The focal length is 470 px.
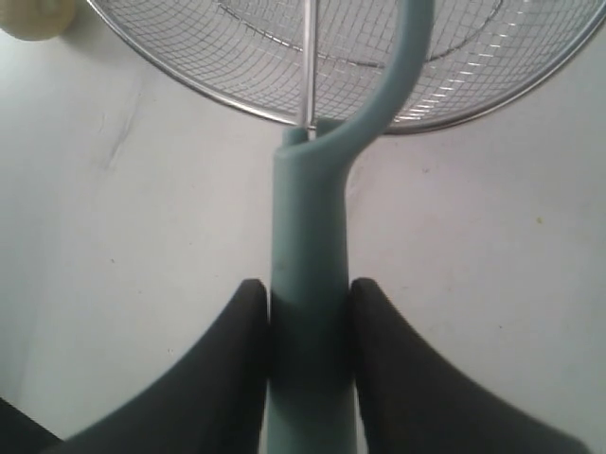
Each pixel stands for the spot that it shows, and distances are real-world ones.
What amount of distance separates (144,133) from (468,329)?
0.838 ft

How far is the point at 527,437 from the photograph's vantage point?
0.187 ft

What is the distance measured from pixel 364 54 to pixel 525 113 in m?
0.097

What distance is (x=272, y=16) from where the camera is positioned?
298 millimetres

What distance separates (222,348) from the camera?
0.279 ft

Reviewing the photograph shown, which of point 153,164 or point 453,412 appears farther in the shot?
point 153,164

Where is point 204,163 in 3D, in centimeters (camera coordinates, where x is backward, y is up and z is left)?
(-32.6, 3.0, 6.8)

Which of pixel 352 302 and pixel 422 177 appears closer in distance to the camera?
pixel 352 302

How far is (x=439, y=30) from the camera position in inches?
10.39

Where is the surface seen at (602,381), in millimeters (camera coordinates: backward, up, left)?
(-245, -92, -157)

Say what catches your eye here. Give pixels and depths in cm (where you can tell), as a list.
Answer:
- teal peeler [310,228]: 10.8 cm
- wire-mesh basket [190,57]

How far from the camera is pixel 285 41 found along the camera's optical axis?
29.6 centimetres

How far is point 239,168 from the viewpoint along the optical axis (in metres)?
0.317

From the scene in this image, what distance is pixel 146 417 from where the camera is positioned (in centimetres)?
6.5

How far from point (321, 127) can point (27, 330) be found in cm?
37.8

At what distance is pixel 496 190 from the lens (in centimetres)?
26.2

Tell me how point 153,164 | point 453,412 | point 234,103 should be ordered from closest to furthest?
1. point 453,412
2. point 234,103
3. point 153,164

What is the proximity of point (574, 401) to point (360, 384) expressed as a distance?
20.9 centimetres
